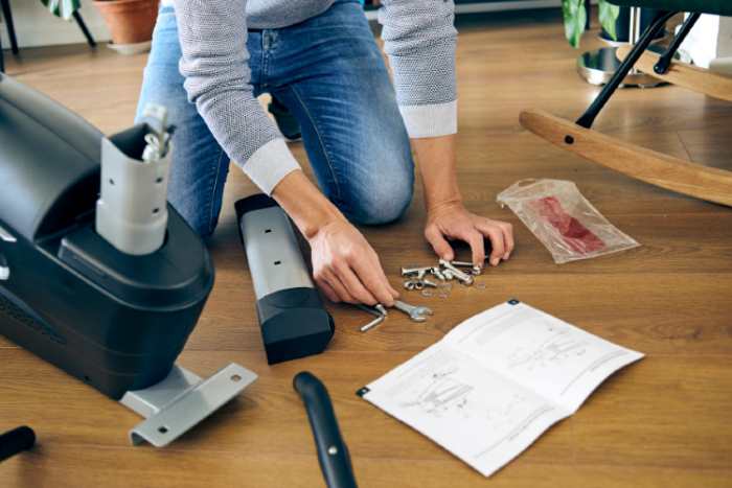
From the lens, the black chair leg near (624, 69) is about 1.77 metres away.
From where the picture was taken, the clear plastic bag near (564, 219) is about 1.63 metres away.
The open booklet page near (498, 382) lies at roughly 1.30 metres from the camera.
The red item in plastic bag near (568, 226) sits 1.61 metres from the camera.
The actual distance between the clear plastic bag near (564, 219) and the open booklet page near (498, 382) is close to 0.39 metres.
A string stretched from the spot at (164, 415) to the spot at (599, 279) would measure 0.55 metres.
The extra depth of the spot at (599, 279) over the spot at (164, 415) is 0.22 metres.
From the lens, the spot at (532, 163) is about 1.84 metres away.
